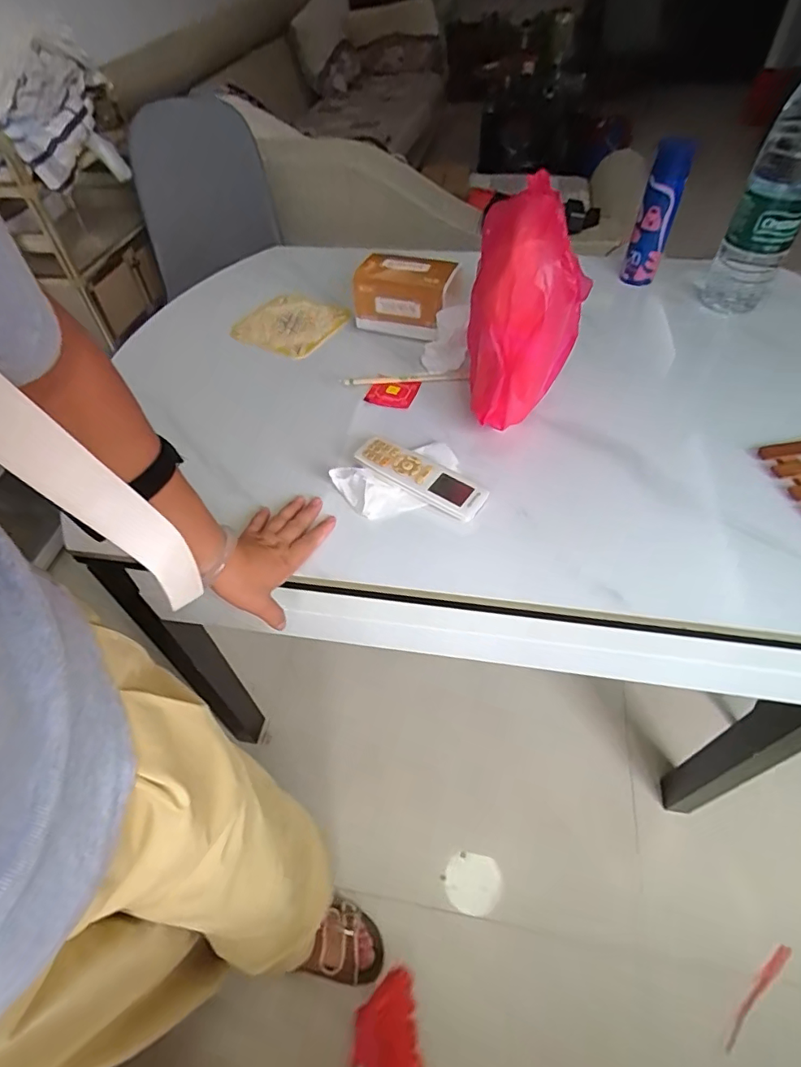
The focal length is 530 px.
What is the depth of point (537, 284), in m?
0.54
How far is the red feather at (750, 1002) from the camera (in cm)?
90.3
